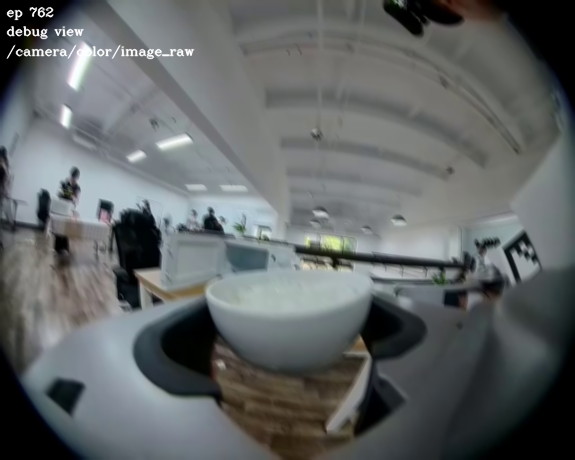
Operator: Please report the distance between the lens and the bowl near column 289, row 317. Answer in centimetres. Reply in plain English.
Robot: The photo places the bowl near column 289, row 317 at a depth of 6 cm.
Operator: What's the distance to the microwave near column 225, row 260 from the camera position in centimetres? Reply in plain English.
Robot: The microwave near column 225, row 260 is at a depth of 83 cm.
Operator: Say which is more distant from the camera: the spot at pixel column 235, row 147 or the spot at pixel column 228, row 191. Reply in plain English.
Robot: Of the pair the spot at pixel column 235, row 147 and the spot at pixel column 228, row 191, the one farther out is the spot at pixel column 228, row 191.
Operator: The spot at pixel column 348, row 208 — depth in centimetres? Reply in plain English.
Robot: The distance from the camera to the spot at pixel column 348, row 208 is 575 cm.
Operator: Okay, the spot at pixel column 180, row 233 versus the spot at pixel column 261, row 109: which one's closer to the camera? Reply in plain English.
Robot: Of the spot at pixel column 261, row 109 and the spot at pixel column 180, row 233, the one nearer the lens is the spot at pixel column 180, row 233.
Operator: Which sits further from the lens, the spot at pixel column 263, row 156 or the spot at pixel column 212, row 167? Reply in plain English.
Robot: For the spot at pixel column 212, row 167 versus the spot at pixel column 263, row 156, the deeper object is the spot at pixel column 212, row 167.
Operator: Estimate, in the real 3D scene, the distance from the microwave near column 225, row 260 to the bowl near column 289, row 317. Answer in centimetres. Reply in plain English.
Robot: Straight-line distance, the microwave near column 225, row 260 to the bowl near column 289, row 317: 89 cm.
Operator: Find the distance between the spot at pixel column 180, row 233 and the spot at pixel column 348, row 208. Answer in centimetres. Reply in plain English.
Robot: The distance of the spot at pixel column 180, row 233 from the spot at pixel column 348, row 208 is about 623 cm.
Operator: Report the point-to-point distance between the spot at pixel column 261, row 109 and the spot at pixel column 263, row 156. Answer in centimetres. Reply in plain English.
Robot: Taking depth into account, the spot at pixel column 261, row 109 and the spot at pixel column 263, row 156 are 96 cm apart.
